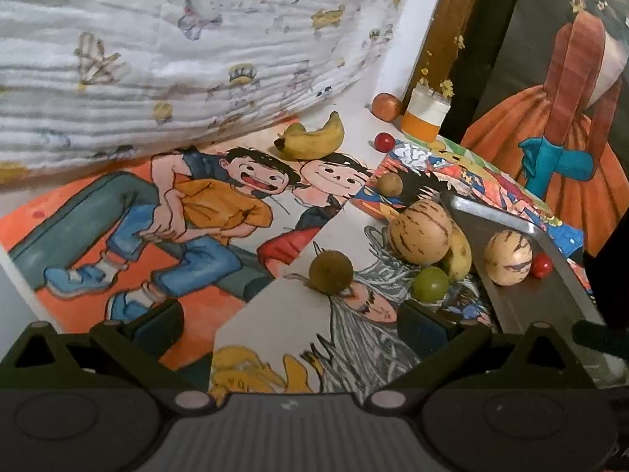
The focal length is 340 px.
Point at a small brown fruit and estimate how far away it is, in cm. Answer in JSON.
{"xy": [389, 183], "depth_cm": 34.7}
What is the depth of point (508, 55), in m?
0.690
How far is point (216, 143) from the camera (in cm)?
31.5
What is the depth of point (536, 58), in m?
0.646
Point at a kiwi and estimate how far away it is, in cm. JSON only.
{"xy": [330, 271], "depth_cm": 19.7}
